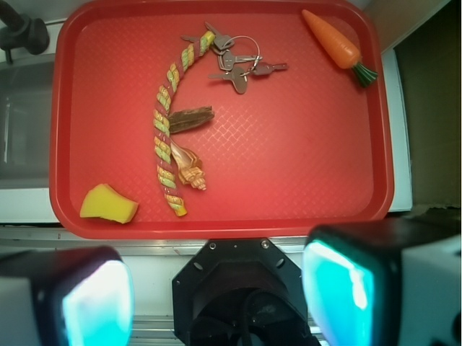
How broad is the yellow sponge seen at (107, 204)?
approximately 1.3 in
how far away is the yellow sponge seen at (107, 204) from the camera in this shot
approximately 10.3 in
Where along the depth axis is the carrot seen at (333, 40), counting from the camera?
approximately 11.0 in
